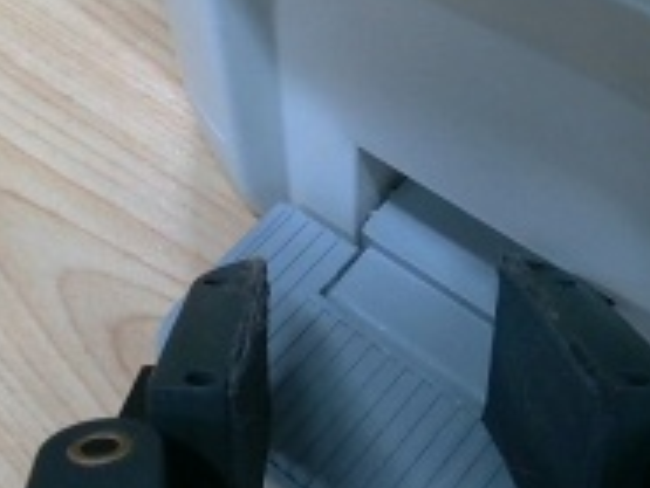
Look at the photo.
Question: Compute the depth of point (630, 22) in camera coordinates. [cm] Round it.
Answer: ~6 centimetres

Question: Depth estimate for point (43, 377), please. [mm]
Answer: ~124 millimetres

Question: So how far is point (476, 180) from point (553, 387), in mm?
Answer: ~25 millimetres

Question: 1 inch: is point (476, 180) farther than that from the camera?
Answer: Yes

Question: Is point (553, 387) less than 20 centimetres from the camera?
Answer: Yes

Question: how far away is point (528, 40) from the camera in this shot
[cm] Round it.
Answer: ~7 centimetres

